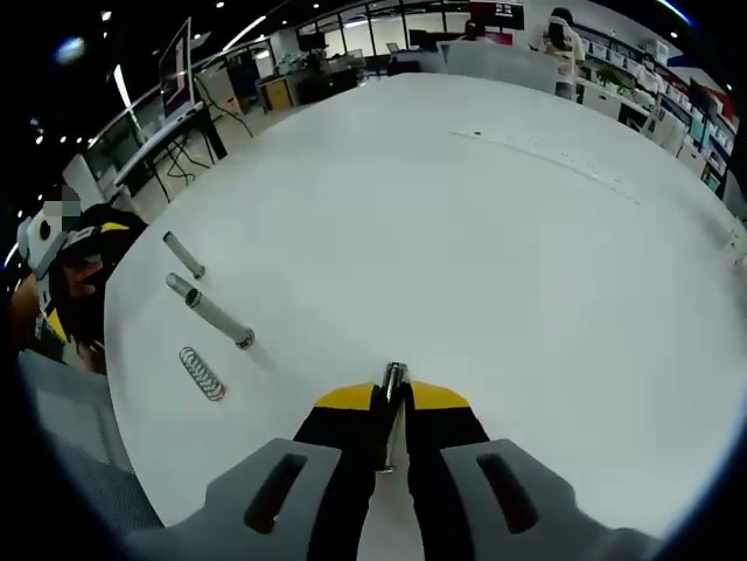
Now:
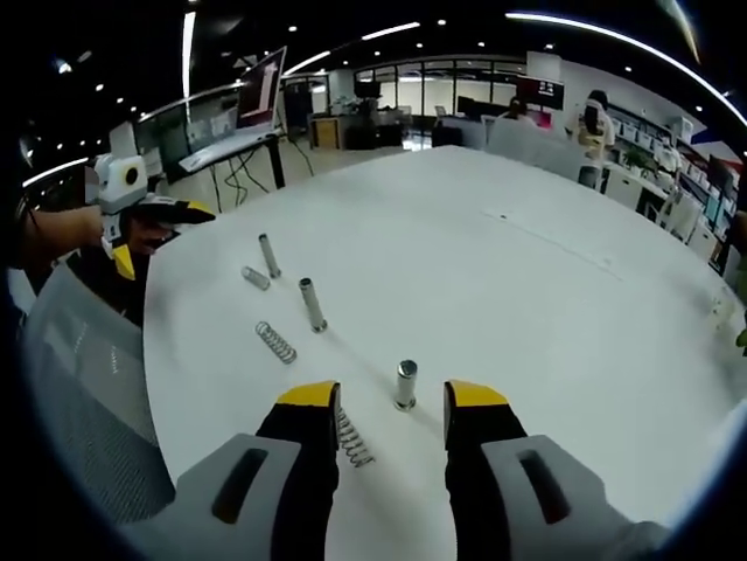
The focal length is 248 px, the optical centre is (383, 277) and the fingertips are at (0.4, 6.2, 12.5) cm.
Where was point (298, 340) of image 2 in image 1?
[224, 365]
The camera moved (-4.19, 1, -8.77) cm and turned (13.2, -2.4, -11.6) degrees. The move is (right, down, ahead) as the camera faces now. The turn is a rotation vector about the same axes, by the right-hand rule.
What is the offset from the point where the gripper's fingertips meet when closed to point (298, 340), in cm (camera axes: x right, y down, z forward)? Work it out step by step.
Match in image 1: (224, 365)
Lens distortion: too large to triangulate
Depth by eye ≈ 22.1 cm
Right of the camera ≈ -8.1 cm
Down from the camera ≈ 6.0 cm
From the fingertips = (right, down, depth) - fingertips = (-8.1, 6.0, 22.1) - (0.4, 6.2, 12.5) = (-8.5, -0.2, 9.6) cm
Would closing now pinch that exact spot? no
